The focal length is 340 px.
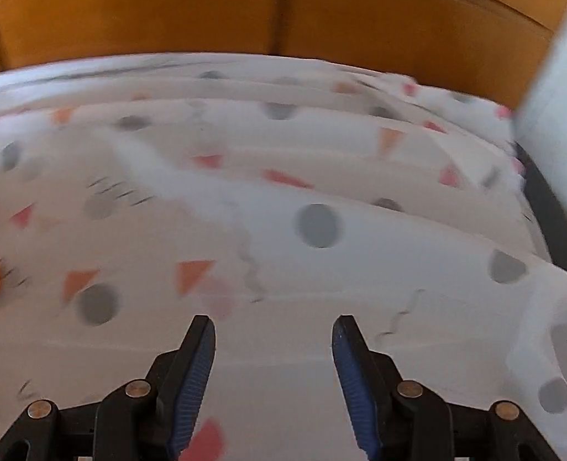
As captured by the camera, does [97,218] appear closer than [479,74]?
Yes

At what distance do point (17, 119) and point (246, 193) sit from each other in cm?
25.7

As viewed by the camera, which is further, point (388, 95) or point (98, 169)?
point (388, 95)

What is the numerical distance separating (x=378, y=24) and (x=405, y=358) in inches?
13.86

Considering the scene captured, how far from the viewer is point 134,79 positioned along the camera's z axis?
0.33 m

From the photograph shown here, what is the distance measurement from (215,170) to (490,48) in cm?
39.6

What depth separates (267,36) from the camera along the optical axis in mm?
347

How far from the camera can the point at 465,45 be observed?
34.7 cm

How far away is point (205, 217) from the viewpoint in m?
0.25

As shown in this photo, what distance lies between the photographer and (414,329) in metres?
0.22

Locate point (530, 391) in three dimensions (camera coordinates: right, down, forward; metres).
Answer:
(0.186, 0.119, 0.183)

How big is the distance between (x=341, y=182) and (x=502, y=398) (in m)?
0.22

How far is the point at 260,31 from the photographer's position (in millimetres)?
343

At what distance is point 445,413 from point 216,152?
10.22 inches

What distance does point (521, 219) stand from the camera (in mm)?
304

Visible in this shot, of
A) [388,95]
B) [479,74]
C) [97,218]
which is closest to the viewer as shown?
[97,218]

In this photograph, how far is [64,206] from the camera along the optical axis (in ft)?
0.80

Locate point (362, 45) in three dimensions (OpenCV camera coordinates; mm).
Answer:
(96, -223, 359)

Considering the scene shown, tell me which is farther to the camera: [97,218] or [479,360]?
[97,218]

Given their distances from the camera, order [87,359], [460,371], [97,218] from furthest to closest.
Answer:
[97,218] → [460,371] → [87,359]

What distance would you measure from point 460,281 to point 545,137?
0.37 metres

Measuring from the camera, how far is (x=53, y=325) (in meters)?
0.19

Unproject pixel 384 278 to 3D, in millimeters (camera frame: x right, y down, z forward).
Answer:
(69, 33, 225)
